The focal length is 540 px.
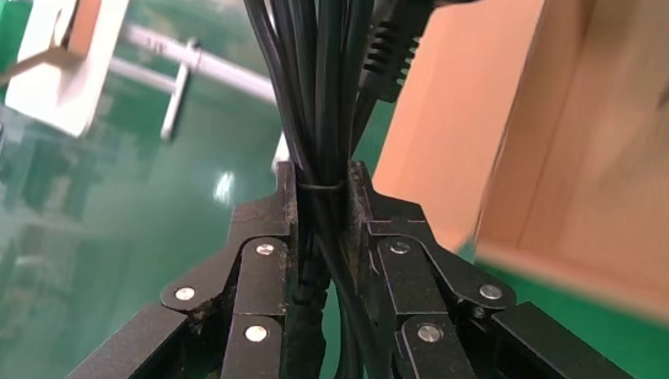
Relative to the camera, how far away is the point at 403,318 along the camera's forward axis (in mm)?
103

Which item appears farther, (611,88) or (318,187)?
(611,88)

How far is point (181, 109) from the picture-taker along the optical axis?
244.2 centimetres

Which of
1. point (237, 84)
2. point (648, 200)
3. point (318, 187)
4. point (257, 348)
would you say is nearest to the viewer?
point (257, 348)

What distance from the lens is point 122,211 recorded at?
8.744ft

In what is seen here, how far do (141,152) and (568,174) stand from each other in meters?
2.543

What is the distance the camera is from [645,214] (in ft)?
1.095

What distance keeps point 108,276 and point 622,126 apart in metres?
2.665

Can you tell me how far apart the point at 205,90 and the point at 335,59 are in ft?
7.536

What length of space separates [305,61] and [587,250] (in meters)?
0.277

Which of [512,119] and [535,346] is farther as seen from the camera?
[512,119]

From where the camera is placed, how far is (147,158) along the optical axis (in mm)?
2581

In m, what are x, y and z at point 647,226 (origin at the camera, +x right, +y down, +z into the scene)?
(0.185, 0.022, 0.332)

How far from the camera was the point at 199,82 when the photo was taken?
237.1 cm

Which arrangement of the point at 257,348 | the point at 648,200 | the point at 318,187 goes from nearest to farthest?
the point at 257,348 → the point at 318,187 → the point at 648,200

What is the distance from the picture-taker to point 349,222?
15.6 cm

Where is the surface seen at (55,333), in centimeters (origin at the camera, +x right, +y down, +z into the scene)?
(-157.8, 81.4, 290.9)

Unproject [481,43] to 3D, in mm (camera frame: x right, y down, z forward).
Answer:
(111, -111, 412)

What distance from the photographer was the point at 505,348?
4.14 inches

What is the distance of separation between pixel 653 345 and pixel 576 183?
0.106 metres

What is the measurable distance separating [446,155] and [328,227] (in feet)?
0.891

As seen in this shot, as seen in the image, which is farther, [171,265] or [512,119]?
[171,265]

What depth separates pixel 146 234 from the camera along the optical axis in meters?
2.434
